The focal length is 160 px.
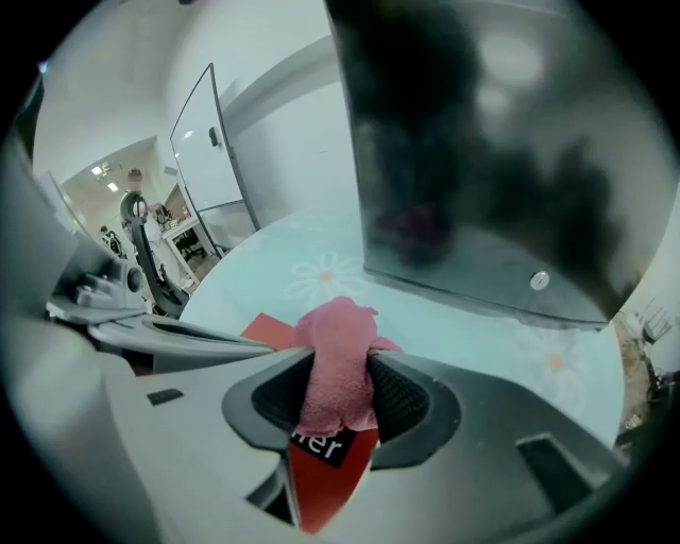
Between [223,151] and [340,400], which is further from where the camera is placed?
[223,151]

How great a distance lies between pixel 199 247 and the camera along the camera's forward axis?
224.1cm

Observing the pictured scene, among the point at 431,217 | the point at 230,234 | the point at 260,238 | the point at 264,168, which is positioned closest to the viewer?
the point at 431,217

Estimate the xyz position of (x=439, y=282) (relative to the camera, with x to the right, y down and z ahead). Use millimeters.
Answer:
(116, 14, 170)

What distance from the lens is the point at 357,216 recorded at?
18.70 inches

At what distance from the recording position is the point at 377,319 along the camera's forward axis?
19.3 cm

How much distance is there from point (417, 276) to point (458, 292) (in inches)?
2.09

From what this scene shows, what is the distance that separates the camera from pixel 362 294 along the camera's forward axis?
22.8cm

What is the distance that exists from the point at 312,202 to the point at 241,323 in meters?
0.887

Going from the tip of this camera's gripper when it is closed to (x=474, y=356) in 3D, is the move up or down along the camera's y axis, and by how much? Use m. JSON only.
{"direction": "down", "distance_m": 0.039}

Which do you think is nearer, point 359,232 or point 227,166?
point 359,232

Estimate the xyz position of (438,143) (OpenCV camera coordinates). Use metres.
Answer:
(0.076, -0.098, 0.094)

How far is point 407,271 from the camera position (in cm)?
18.8

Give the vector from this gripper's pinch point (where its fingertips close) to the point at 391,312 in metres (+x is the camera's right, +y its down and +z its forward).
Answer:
(0.072, 0.002, 0.089)

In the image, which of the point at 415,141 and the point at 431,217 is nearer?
the point at 415,141

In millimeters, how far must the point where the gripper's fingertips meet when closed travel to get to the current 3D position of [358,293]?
131

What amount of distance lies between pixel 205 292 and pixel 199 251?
2.935 meters

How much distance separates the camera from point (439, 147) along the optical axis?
9.6cm

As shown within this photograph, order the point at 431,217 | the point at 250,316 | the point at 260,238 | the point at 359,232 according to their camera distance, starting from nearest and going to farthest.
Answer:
the point at 431,217 < the point at 250,316 < the point at 359,232 < the point at 260,238

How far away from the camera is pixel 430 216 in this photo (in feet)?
0.441

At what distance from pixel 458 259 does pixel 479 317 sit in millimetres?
91

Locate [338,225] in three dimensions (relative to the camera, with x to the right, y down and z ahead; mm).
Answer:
(-5, -123, 440)

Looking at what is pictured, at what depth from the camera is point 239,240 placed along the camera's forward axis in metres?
1.699

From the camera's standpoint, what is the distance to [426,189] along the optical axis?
4.83 inches

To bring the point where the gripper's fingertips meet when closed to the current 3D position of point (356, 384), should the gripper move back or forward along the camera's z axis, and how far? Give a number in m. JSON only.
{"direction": "back", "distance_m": 0.023}

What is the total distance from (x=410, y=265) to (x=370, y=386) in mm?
138

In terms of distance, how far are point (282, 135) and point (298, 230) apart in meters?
0.749
